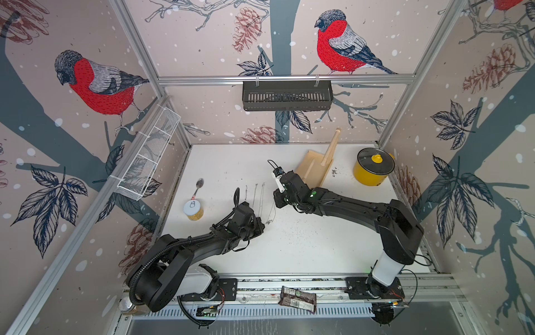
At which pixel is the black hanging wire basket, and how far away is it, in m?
(275, 95), 1.069 m
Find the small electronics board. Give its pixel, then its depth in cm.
(211, 311), 71.2 cm
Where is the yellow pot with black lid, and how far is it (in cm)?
(373, 165), 97.1 cm
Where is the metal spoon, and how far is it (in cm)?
(199, 182), 103.5 cm
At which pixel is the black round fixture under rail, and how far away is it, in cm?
(385, 315), 71.1 cm
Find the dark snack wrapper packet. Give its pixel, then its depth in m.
(296, 298), 0.715 m
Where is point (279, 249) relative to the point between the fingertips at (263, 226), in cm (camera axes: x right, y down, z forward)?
6.8, 8.0, -5.2
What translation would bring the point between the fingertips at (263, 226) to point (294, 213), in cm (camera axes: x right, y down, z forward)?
14.3, -4.3, 4.6
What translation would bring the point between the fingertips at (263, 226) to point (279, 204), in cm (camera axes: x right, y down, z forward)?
6.9, -12.5, -12.9
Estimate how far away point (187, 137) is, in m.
1.23
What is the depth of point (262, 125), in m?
1.18
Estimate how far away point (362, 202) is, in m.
0.54
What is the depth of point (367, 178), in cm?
96.9
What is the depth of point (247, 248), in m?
0.75
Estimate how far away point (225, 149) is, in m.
1.23
